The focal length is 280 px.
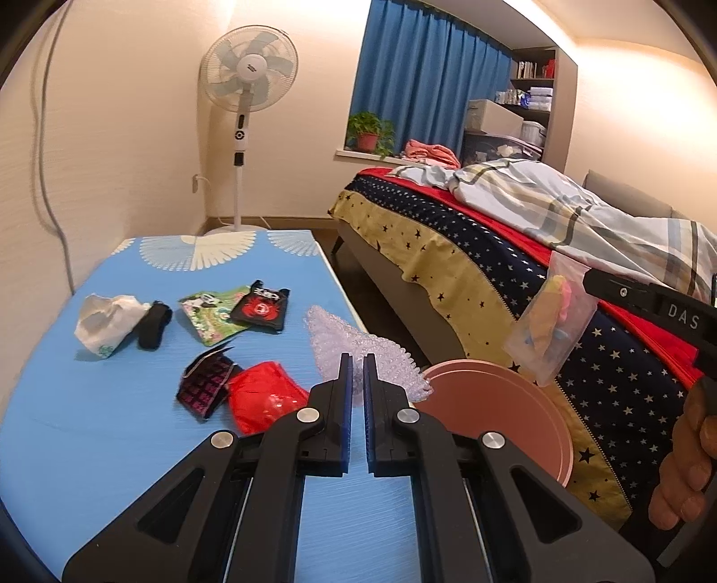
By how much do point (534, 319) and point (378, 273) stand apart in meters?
0.691

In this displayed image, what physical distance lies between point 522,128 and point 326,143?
1983 mm

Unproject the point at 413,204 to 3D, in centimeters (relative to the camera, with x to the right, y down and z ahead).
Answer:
(14.0, -22.9, 67.8)

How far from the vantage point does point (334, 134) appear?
4.566ft

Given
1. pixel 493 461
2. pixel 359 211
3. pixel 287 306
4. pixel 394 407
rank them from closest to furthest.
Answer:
pixel 493 461, pixel 394 407, pixel 287 306, pixel 359 211

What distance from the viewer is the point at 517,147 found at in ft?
5.945

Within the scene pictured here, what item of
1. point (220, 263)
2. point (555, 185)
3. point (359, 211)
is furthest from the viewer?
point (359, 211)

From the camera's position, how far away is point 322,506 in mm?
157

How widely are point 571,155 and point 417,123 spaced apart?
1.615 m

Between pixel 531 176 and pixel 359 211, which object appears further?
pixel 359 211

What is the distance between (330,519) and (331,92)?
169.0 centimetres

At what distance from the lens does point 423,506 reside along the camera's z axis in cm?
4.8

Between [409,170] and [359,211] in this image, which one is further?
[359,211]

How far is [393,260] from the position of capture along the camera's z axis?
0.763 m

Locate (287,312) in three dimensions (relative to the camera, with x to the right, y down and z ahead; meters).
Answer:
(-0.095, 0.026, 0.356)

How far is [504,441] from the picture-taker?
62 mm

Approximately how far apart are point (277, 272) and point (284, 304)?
0.103 m

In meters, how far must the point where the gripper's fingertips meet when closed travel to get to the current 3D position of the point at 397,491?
0.130

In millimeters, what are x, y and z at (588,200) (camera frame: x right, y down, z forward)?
(630, -254, 534)

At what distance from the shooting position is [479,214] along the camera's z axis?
21.08 inches

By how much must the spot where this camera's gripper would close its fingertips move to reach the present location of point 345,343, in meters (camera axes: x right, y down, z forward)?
(-0.007, -0.008, 0.013)

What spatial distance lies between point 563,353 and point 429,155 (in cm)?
188.2

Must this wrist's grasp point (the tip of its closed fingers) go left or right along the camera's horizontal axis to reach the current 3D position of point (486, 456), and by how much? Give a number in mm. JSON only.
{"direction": "right", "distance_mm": 34}

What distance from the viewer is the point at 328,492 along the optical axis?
0.550 feet

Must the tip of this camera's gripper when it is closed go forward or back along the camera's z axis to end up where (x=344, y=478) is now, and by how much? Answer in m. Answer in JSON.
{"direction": "forward", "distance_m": 0.049}

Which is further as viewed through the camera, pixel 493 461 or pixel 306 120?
pixel 306 120

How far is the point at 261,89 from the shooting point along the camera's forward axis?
0.921 meters
